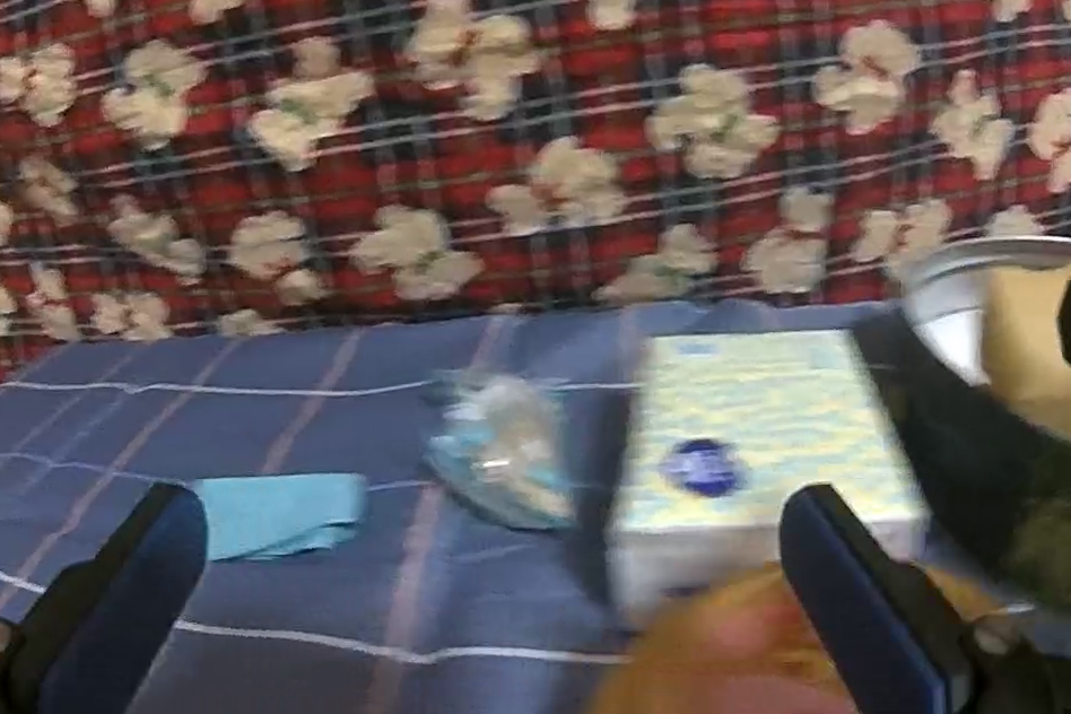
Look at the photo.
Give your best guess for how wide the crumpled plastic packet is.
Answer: About 0.055 metres.
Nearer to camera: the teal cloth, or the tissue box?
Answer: The tissue box is nearer the lens.
